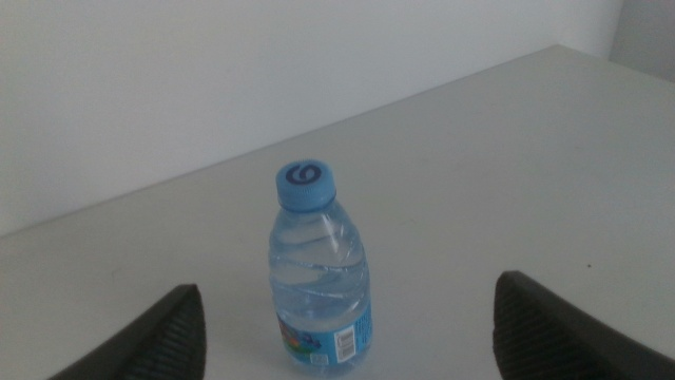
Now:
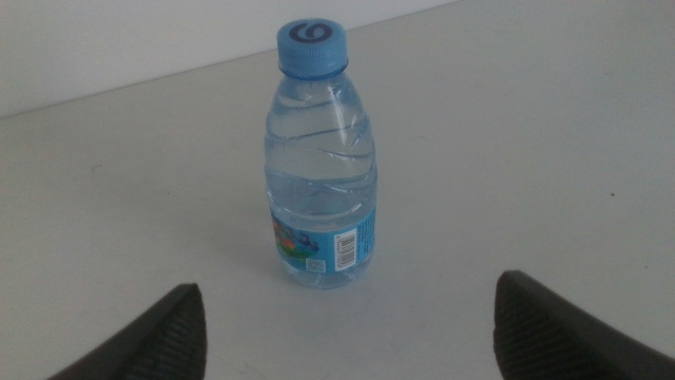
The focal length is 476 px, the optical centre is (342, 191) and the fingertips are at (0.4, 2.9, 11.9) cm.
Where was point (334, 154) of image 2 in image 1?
[329, 267]
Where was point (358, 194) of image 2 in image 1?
[352, 297]
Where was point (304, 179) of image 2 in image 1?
[304, 290]
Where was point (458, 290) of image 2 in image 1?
[454, 370]
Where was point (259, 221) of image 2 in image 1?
[266, 312]
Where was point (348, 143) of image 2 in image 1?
[341, 256]
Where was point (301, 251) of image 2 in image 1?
[305, 348]
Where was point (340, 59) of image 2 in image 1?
[329, 192]
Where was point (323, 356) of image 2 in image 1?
out of view
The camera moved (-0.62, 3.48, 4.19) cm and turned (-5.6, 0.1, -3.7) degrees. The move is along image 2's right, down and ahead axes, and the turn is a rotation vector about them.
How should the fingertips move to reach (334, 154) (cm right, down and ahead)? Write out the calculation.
In image 1: (329, 267)
Lens distortion: small
Without the rotation = (329, 267) rotated by (5.6, -0.1, 3.7) degrees = (325, 219)
Shift in y = 219 − 154 = 65 px
Pixels from centre = 219 − 191 = 28 px
Depth = (focal length × move down − pixels from centre × move ahead) / shift = (476 × 3.48 − 28 × 4.19) / 65 = (1656.48 − 117.32) / 65 = 1539.16 / 65 = 23.7 cm
Right of the camera = (x − centre x) × depth / focal length = (334 − 342) × 23.7 / 476 = -0.4 cm
Down from the camera = (y − centre y) × depth / focal length = (154 − 191) × 23.7 / 476 = -1.8 cm
Offset = (right, down, depth) − fingertips = (-0.4, -1.8, 23.7) − (0.4, 2.9, 11.9) = (-0.8, -4.7, 11.8) cm
If I closed now, would that point be between the fingertips? no
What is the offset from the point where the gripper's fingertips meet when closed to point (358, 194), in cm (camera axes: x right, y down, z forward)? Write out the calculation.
In image 1: (352, 297)
Lens distortion: small
Without the rotation = (352, 297) rotated by (5.6, -0.1, 3.7) degrees = (346, 249)
Shift in y = 249 − 194 = 55 px
Pixels from centre = 249 − 191 = 58 px
Depth = (focal length × move down − pixels from centre × move ahead) / shift = (476 × 3.48 − 58 × 4.19) / 55 = (1656.48 − 243.02) / 55 = 1413.46 / 55 = 25.7 cm
Right of the camera = (x − centre x) × depth / focal length = (358 − 342) × 25.7 / 476 = 0.9 cm
Down from the camera = (y − centre y) × depth / focal length = (194 − 191) × 25.7 / 476 = 0.2 cm
Offset = (right, down, depth) − fingertips = (0.9, 0.2, 25.7) − (0.4, 2.9, 11.9) = (0.5, -2.7, 13.8) cm
If I closed now, would that point be between the fingertips? no
